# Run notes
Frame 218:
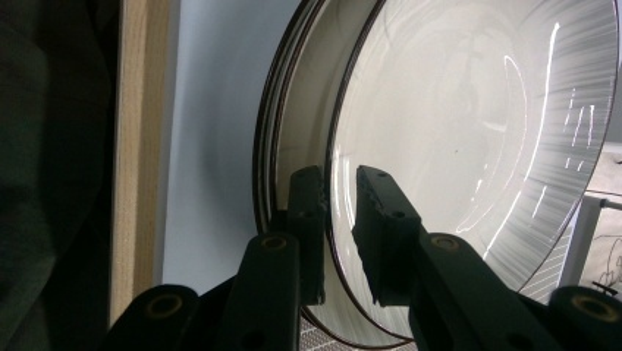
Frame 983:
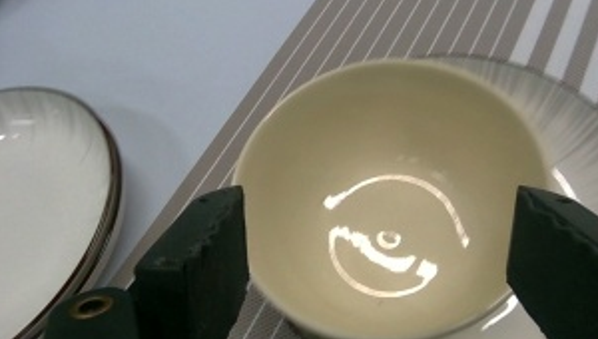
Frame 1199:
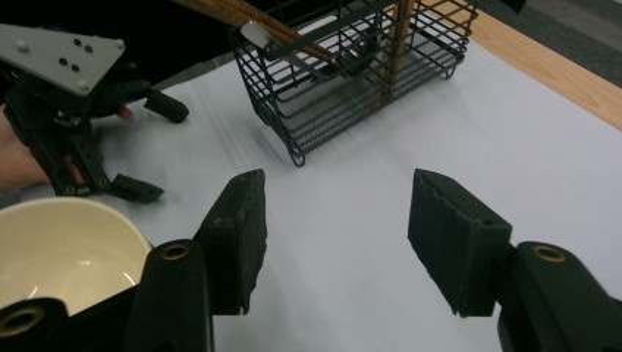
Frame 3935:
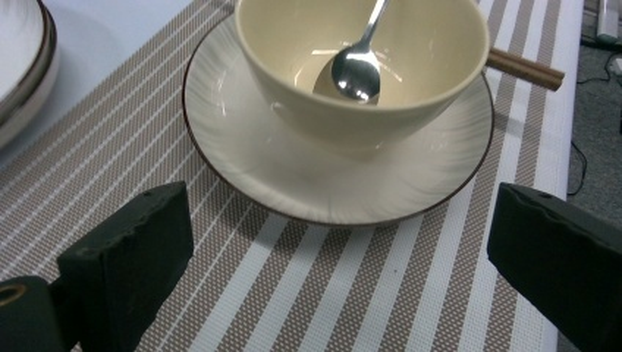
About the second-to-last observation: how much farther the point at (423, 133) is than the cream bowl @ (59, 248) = 10.3 cm
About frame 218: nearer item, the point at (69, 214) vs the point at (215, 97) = the point at (215, 97)
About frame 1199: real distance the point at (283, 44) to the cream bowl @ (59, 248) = 19.2 cm
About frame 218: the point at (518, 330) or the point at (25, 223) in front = the point at (518, 330)
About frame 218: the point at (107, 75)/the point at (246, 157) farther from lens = the point at (107, 75)
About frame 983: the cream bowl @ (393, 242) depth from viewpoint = 21.6 cm
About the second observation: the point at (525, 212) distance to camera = 8.9 cm
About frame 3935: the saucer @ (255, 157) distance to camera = 19.0 cm
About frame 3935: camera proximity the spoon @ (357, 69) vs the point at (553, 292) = the point at (553, 292)
